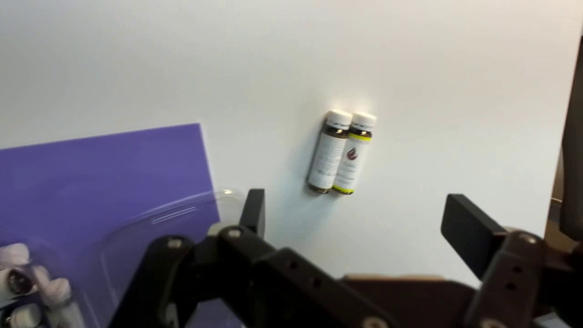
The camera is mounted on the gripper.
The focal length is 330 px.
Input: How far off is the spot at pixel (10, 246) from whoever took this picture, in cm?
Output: It's about 28.9 cm away.
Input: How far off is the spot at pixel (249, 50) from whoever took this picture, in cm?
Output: It's about 28.8 cm away.
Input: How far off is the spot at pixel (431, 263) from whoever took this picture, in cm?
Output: It's about 41.5 cm away.
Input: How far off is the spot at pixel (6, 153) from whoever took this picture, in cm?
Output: It's about 27.4 cm away.
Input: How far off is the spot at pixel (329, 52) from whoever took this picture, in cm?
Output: It's about 30.2 cm away.
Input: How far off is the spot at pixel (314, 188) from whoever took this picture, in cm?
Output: It's about 32.4 cm away.
